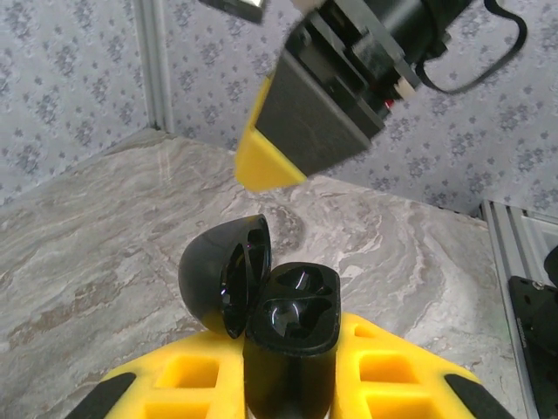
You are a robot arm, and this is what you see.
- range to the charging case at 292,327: 7.9 cm
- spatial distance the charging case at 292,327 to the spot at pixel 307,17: 13.3 cm
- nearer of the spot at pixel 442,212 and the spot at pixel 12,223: the spot at pixel 12,223
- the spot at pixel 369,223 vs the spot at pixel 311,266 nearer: the spot at pixel 311,266
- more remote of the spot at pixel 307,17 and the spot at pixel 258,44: the spot at pixel 258,44
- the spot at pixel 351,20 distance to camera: 14.7 cm
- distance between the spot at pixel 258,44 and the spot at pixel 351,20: 56.9 cm
